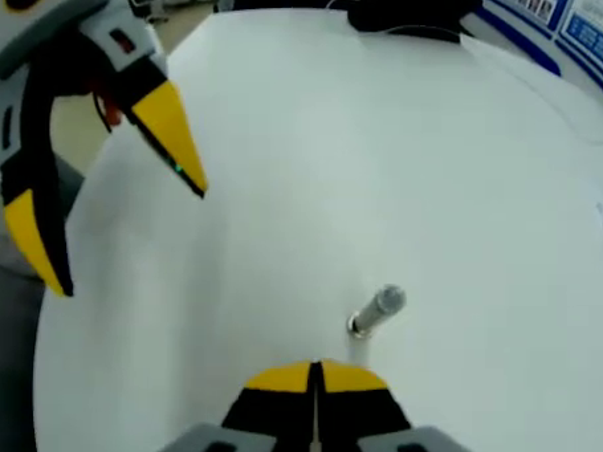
Quick one: depth of the point at (500, 62)?
15 in
Depth reading at the point at (419, 310)?
6 in
Where along the depth axis is the point at (445, 406), counting from the camera?
5 in
